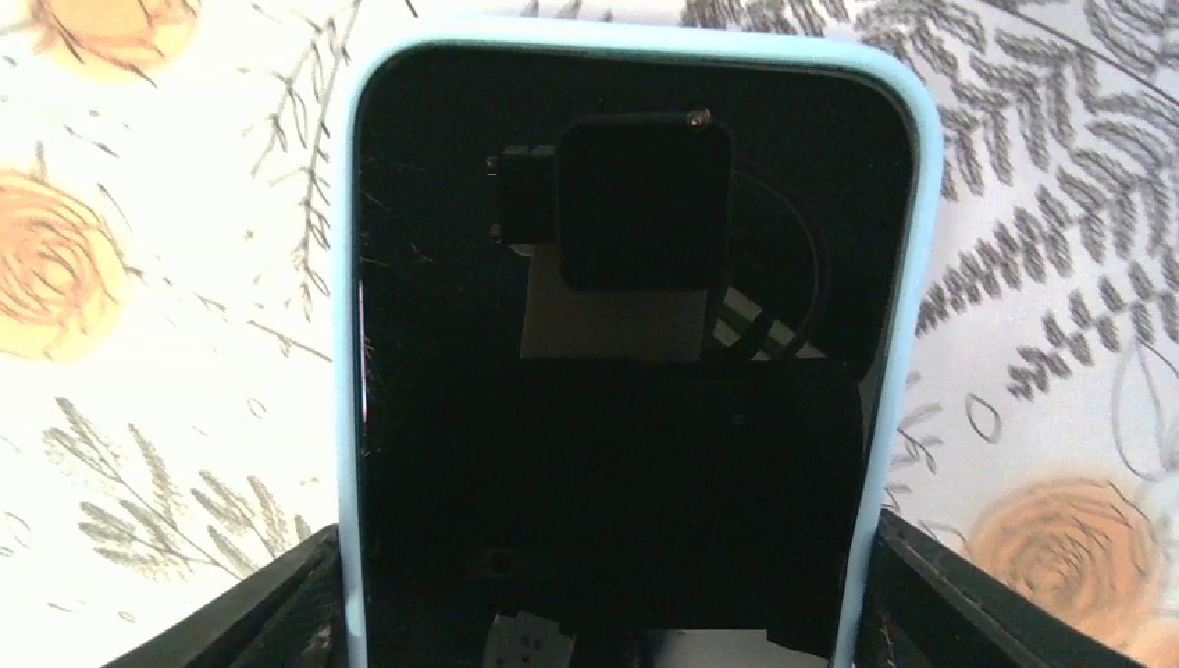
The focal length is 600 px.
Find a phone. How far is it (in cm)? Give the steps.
Position in the image: (636, 202)
Edge pixels: (335, 340), (908, 355)
Span in pixels = √((908 - 335)² + (355 - 340)²) = 573 px
Actual span ≈ 8.1 cm
Depth = focal length · actual span / span in pixels = 600 · 8.1 / 573 = 8.5 cm
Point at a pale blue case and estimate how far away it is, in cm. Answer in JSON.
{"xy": [604, 41], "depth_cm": 7.7}
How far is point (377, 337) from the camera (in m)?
0.083
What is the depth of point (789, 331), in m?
0.083
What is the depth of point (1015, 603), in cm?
6.3
